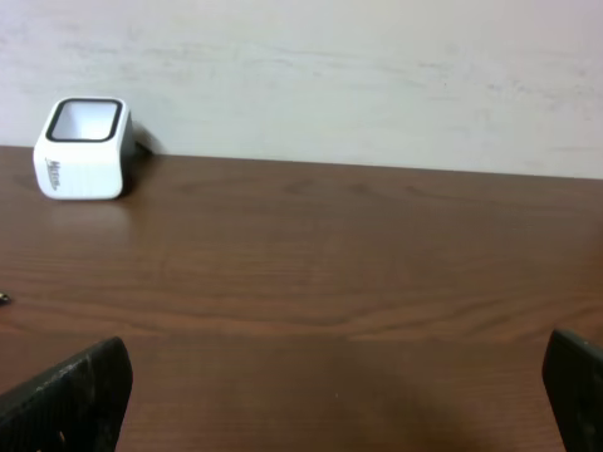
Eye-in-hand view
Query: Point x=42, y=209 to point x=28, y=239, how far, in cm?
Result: About 6.2 centimetres.
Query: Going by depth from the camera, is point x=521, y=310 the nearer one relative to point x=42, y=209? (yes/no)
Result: Yes
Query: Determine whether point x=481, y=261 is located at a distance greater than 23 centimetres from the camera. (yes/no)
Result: Yes
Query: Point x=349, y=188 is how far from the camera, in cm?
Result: Point x=349, y=188 sits about 54.9 centimetres away.
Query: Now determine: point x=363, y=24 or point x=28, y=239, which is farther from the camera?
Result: Farther: point x=363, y=24
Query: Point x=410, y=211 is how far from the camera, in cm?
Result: Roughly 50.1 centimetres from the viewpoint.
